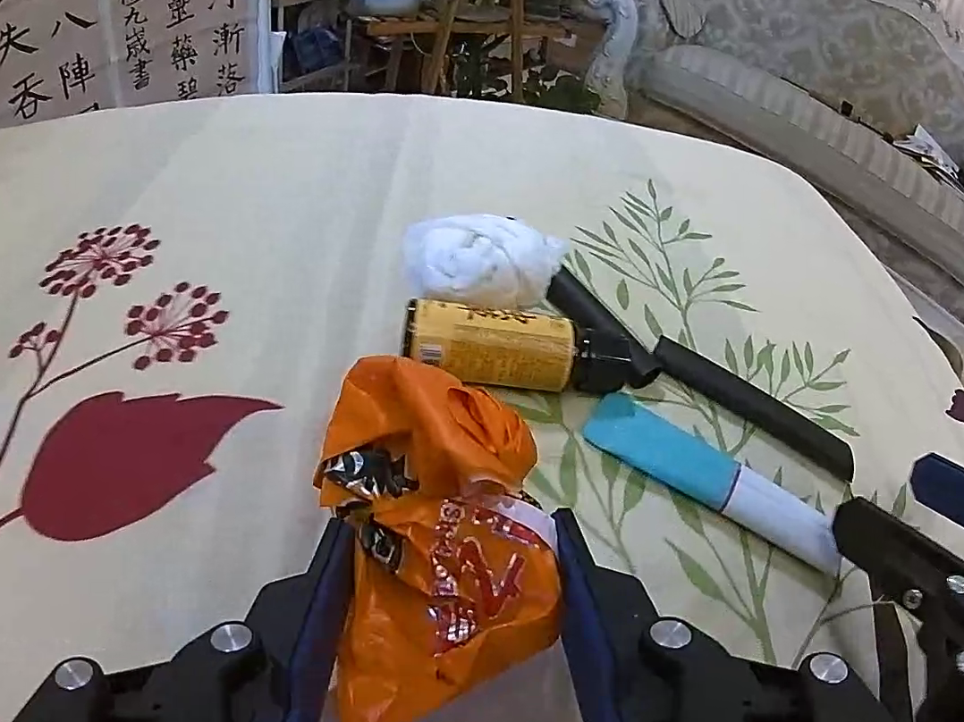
Should the camera pan right to bring the blue-and-white tube to the centre of the shot?
[A] yes
[B] no

[A] yes

To pass between the white crumpled tissue and the blue-and-white tube without going around either, which side of the white crumpled tissue should the fingers skim past, left or right?
[A] left
[B] right

[B] right

Does a band rising from the image's bottom edge touch the blue-and-white tube before it touches the white crumpled tissue?
[A] yes
[B] no

[A] yes

Scanning the photo bottom row first and moving up, which gets encountered later, the black cap at [605, 362] or the blue-and-white tube?
[A] the black cap
[B] the blue-and-white tube

[A] the black cap

